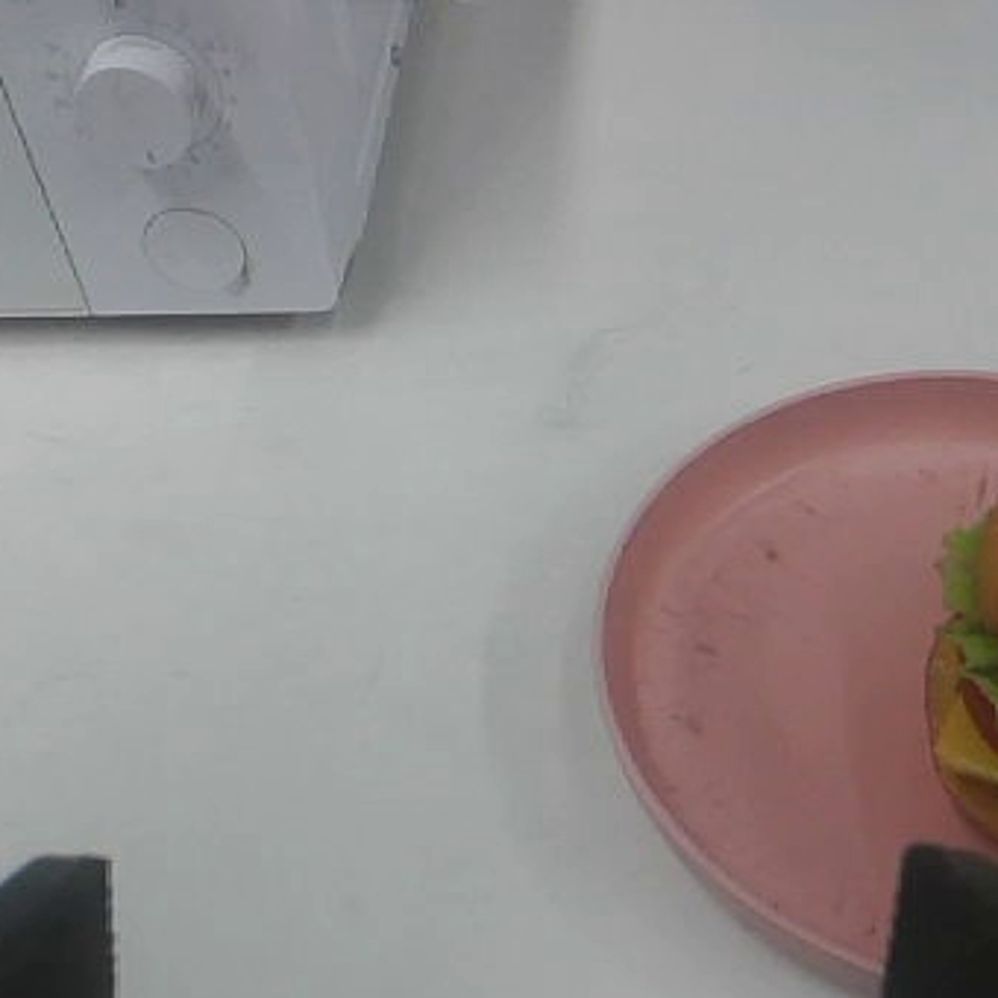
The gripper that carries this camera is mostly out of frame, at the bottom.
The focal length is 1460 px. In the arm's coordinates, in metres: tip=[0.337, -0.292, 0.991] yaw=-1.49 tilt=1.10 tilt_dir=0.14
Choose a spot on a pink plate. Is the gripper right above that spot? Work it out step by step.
Pink plate: at (773, 591)
Where the gripper would land: below the image
Error right in the image ≈ 0.066 m
Error up in the image ≈ 0.230 m
Image right, in the arm's axes = (cos(yaw), sin(yaw)) = (cos(-1.49), sin(-1.49)) = (0.081, -0.997)
Image up, in the arm's axes = (-sin(yaw), cos(yaw)) = (0.997, 0.081)
Move = error right × image right + error up × image up = 0.066 × (0.081, -0.997) + 0.230 × (0.997, 0.081) = (0.235, -0.047) m
Target = tip + move = (0.337, -0.292) + (0.235, -0.047) = (0.572, -0.339) m
Length of the move = √(0.235² + (-0.047)²) = 0.240 m
Lined up (within 0.02 m)? 0.240 ≥ 0.02, so no
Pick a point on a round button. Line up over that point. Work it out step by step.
Round button: at (192, 245)
Where the gripper would land: below the image
Error right in the image ≈ -0.115 m
Error up in the image ≈ 0.359 m
Image right, in the arm's axes = (cos(yaw), sin(yaw)) = (cos(-1.49), sin(-1.49)) = (0.081, -0.997)
Image up, in the arm's axes = (-sin(yaw), cos(yaw)) = (0.997, 0.081)
Move = error right × image right + error up × image up = -0.115 × (0.081, -0.997) + 0.359 × (0.997, 0.081) = (0.349, 0.144) m
Target = tip + move = (0.337, -0.292) + (0.349, 0.144) = (0.686, -0.148) m
Length of the move = √(0.349² + 0.144²) = 0.378 m
Lined up before the move (within 0.02 m)? 0.378 ≥ 0.02, so no
